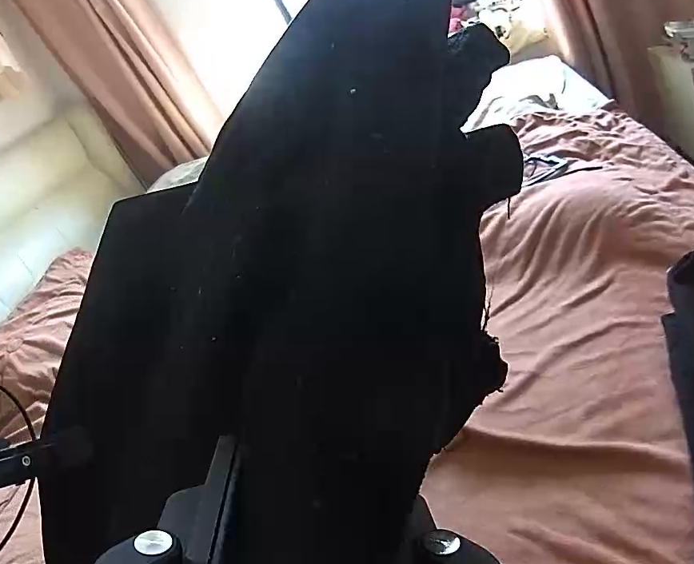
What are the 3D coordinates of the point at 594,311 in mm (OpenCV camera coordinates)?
(247, 25, 462)

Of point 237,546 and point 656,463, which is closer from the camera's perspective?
point 237,546

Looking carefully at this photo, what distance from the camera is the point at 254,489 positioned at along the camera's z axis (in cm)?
8.5

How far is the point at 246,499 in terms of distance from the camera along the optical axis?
0.08m

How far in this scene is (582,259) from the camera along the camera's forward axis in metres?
0.53

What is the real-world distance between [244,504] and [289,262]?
48mm

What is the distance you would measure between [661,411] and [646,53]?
4.732 feet

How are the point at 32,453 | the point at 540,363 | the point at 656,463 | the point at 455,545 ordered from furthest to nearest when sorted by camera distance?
the point at 540,363
the point at 656,463
the point at 32,453
the point at 455,545

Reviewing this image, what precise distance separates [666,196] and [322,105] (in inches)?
22.78

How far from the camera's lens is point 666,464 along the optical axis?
267 millimetres

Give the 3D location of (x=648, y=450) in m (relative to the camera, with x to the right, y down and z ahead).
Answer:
(0.206, 0.107, 0.284)

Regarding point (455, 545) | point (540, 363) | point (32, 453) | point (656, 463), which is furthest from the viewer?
point (540, 363)

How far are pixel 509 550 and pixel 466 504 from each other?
5.3cm

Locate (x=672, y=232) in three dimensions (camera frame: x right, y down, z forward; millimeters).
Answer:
(364, -63, 478)

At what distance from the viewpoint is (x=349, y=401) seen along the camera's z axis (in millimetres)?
88

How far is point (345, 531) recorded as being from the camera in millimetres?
78

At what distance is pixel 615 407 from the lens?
337 millimetres

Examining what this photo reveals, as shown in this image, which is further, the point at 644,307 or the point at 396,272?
the point at 644,307

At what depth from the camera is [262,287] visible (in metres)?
0.10

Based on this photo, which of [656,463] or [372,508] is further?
[656,463]

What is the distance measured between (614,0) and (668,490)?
1.51 m

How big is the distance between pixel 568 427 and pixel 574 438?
1.3 centimetres

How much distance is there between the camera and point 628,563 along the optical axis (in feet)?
0.74
